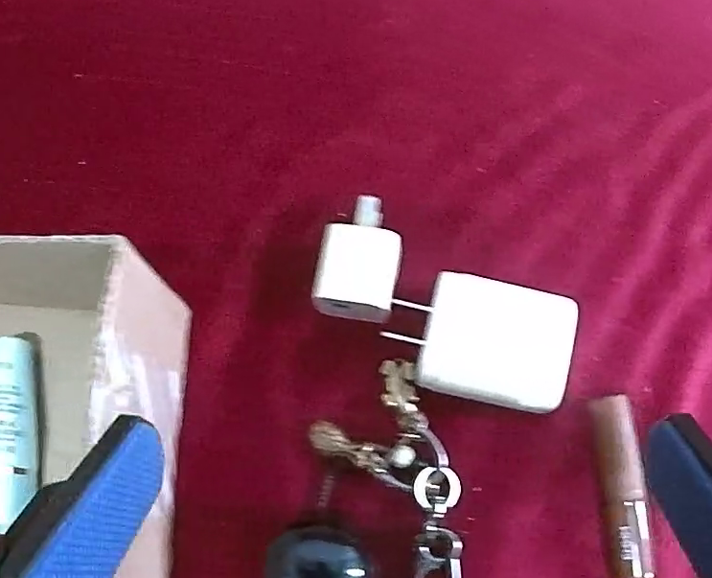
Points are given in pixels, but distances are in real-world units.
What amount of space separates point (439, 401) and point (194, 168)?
0.148 m

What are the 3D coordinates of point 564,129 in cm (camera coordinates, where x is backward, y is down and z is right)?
(-25.2, -7.3, 9.5)

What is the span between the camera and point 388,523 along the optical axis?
20.6cm

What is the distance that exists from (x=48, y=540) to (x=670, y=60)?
1.059 ft

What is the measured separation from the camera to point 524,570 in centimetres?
19.7

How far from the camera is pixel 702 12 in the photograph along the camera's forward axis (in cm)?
27.4

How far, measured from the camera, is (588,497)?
0.204 m

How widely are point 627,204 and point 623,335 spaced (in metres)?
0.060

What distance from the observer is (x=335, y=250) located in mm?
215

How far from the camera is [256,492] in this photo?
0.212 m

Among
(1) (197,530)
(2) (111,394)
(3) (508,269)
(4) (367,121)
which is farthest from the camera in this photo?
(4) (367,121)

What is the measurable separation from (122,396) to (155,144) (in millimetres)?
140

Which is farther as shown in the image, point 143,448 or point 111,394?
point 111,394

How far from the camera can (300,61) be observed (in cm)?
27.3

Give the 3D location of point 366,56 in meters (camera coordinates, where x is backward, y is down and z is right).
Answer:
(-0.272, -0.113, 0.004)

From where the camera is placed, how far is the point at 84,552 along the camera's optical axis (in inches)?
3.21

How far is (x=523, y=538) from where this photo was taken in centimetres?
20.0

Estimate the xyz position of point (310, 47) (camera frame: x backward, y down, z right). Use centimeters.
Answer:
(-27.6, -11.9, -2.5)

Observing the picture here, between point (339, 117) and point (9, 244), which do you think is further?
point (339, 117)

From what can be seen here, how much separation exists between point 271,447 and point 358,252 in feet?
0.264

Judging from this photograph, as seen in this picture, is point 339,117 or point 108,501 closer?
point 108,501

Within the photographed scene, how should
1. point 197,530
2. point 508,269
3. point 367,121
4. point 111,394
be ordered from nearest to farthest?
point 111,394, point 197,530, point 508,269, point 367,121

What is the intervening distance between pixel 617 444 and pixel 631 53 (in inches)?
7.80
